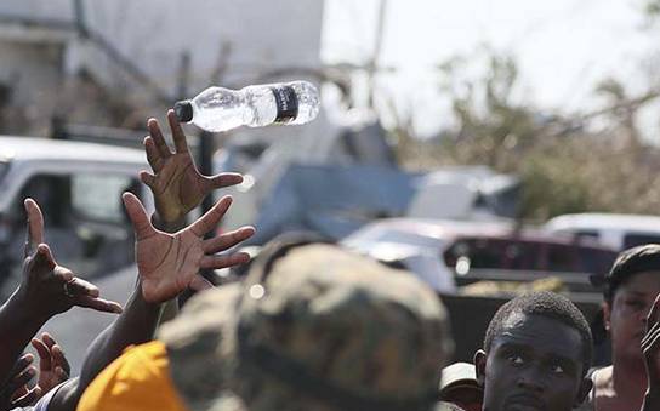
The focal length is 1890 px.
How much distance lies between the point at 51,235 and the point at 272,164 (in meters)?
9.29

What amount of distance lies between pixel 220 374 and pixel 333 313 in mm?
204

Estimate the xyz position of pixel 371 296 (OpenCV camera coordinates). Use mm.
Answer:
(49, 107, 2235)

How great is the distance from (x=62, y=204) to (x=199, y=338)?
1084 cm

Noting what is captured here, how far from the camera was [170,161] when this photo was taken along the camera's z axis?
4.12 m

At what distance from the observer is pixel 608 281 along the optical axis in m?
6.65

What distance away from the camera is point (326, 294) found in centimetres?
224

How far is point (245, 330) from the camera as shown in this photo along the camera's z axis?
2.26 m

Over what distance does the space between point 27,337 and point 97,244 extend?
869 cm

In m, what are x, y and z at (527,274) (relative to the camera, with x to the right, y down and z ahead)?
(1.55, 0.55, 15.04)

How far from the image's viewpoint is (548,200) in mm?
30774

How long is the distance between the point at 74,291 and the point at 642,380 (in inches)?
101

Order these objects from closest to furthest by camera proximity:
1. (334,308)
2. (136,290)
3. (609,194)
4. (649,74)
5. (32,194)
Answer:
1. (334,308)
2. (136,290)
3. (32,194)
4. (609,194)
5. (649,74)

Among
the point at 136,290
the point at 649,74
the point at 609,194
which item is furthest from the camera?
the point at 649,74

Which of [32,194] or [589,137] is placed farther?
[589,137]

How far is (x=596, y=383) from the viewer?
6333 mm

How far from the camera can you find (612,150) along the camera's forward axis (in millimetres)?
34894

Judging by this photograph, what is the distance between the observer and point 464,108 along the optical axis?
34362 millimetres

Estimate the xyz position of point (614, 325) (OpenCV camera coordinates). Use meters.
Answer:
(0.96, 0.41, 6.45)

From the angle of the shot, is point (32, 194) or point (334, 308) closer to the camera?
point (334, 308)

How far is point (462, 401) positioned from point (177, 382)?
331 centimetres

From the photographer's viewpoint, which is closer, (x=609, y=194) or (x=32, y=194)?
(x=32, y=194)

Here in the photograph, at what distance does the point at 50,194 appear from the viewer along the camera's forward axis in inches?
513
